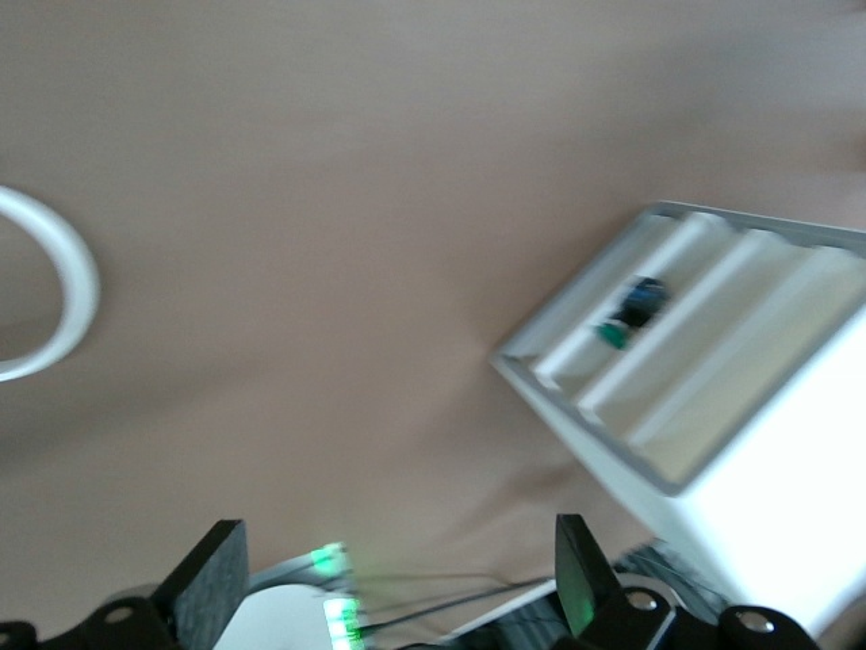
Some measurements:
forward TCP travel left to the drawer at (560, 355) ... 385 mm
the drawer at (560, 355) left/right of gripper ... right
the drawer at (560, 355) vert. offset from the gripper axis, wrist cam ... up by 3 mm
